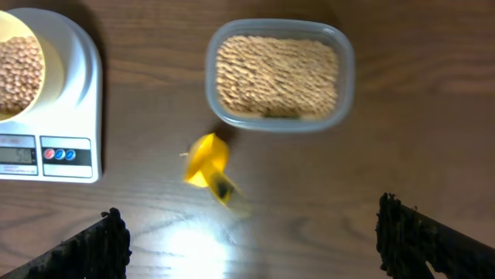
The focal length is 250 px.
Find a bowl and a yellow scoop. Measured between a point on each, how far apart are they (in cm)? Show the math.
Bowl: at (275, 28), depth ≈ 28.1 cm
Yellow scoop: at (209, 153), depth ≈ 29.3 cm
Offset across the image ≈ 16.1 cm
Depth offset = 29.3 − 28.1 = 1.2 cm
Distance = √(offset across the image² + depth offset²) = √(16.1² + 1.2²) = 16.1 cm
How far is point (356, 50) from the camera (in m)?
0.344
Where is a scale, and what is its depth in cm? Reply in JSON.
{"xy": [50, 142], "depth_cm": 32.8}
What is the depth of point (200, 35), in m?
0.343
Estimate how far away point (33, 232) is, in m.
0.355
